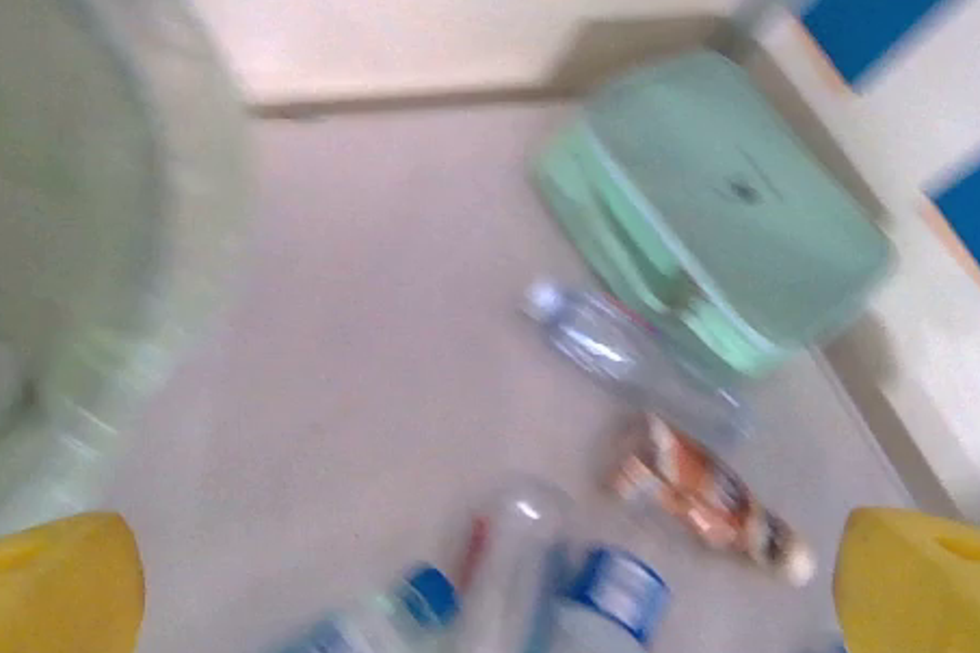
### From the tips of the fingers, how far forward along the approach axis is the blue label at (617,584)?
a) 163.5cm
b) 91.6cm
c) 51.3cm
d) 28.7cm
d

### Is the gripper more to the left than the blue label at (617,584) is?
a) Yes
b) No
a

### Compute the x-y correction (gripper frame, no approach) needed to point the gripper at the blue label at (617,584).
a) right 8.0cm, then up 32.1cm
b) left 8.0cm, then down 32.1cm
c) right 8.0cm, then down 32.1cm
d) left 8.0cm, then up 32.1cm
c

